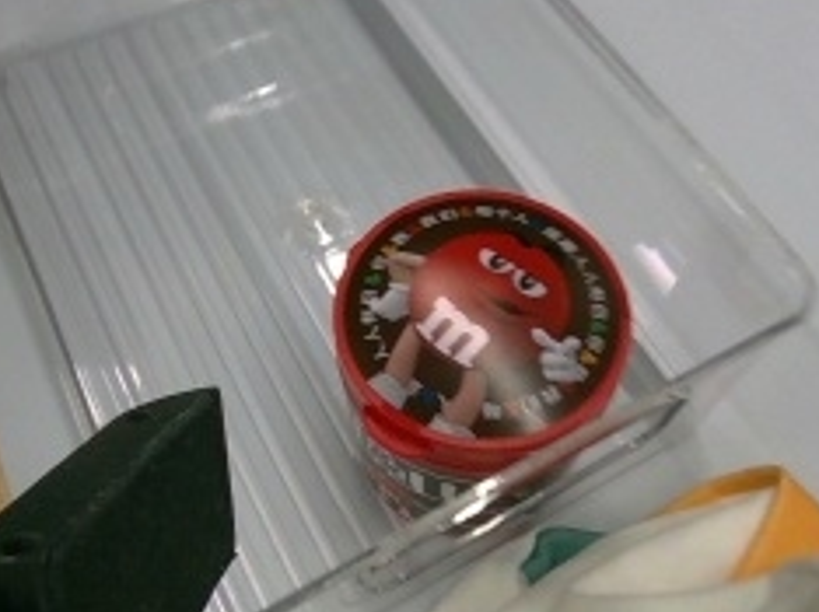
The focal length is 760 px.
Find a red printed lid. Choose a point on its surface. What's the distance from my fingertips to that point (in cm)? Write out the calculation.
Where the fingertips would meet: at (541, 417), depth ~ 11.2 cm
Red printed lid: at (481, 302), depth ~ 16.0 cm
Forward = object depth - fingertip depth = 16.0 - 11.2 = 4.8 cm
Right of the fingertips ~ -0.9 cm
Down from the fingertips ~ -2.1 cm
Total distance = sqrt(forward**2 + right**2 + down**2) = sqrt(4.8**2 + (-0.9)**2 + (-2.1)**2) = 5.3 cm
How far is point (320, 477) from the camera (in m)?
0.223
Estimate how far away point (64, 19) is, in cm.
29.8
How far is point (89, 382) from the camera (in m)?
0.232
